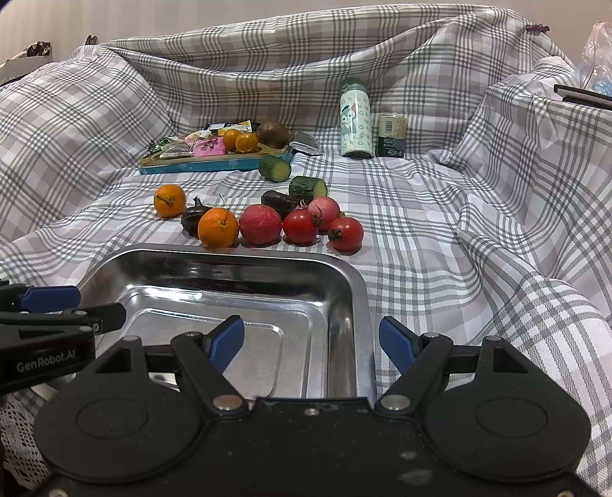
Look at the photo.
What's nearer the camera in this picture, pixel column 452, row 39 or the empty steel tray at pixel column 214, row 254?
empty steel tray at pixel column 214, row 254

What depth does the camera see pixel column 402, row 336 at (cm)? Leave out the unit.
10.2

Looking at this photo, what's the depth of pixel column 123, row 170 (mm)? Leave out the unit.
458

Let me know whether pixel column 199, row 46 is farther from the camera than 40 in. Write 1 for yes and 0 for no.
0

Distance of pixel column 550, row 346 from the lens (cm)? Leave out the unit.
9.7

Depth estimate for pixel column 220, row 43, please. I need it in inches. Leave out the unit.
19.2

